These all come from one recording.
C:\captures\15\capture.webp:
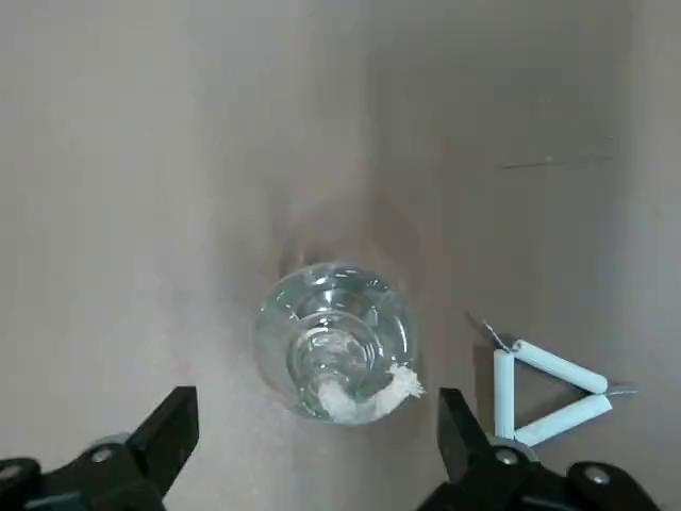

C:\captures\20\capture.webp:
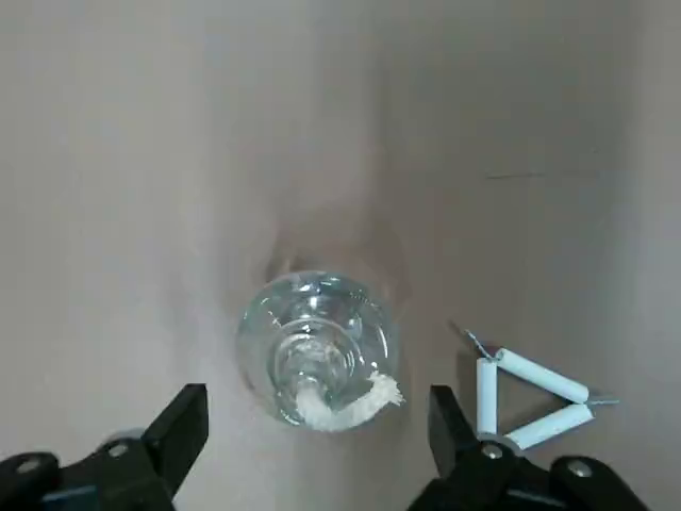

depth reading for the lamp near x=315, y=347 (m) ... 0.20
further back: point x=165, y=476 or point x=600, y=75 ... point x=600, y=75
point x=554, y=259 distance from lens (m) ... 0.23
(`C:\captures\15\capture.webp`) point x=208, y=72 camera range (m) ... 0.22
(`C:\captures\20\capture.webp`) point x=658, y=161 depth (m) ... 0.22
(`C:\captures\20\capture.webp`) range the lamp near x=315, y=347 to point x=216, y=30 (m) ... 0.17
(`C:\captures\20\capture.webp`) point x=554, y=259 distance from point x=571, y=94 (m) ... 0.09
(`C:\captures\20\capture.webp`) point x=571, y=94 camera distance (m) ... 0.22
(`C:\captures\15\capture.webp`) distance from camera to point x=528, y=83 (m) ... 0.22
